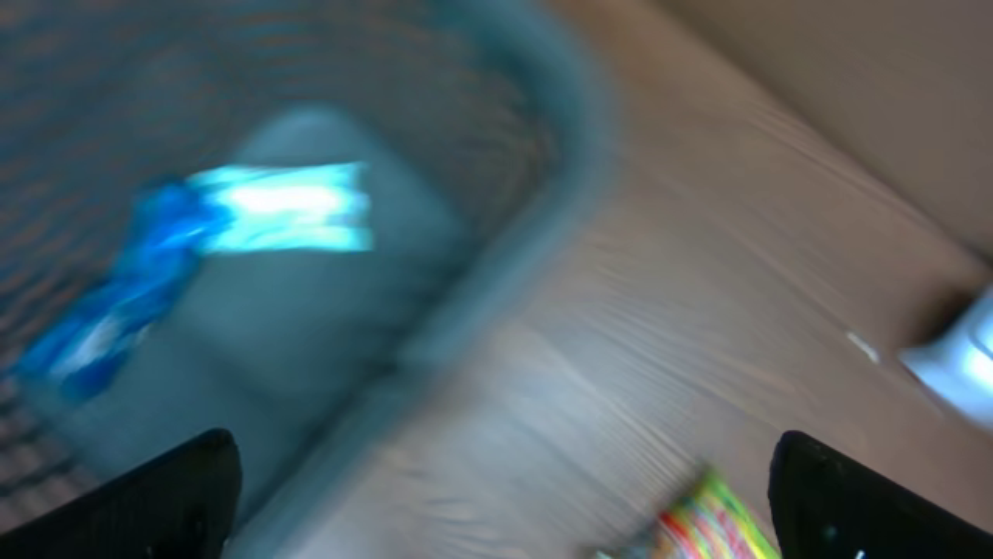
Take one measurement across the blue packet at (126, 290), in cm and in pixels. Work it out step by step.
Physical span ≈ 18.8 cm
Opposite edges: (57, 383), (199, 194)
Span in pixels = √((199 - 57)² + (383 - 194)²) = 236 px
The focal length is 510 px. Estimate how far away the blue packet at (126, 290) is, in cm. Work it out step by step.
Distance from the camera = focal length × physical span / span in pixels = 510 × 18.8 / 236 = 40.6 cm
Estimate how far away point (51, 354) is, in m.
0.395
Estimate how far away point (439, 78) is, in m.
0.519
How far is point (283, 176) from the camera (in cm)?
43.5
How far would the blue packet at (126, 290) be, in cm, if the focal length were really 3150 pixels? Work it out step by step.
Distance from the camera = focal length × physical span / span in pixels = 3150 × 18.8 / 236 = 250.9 cm
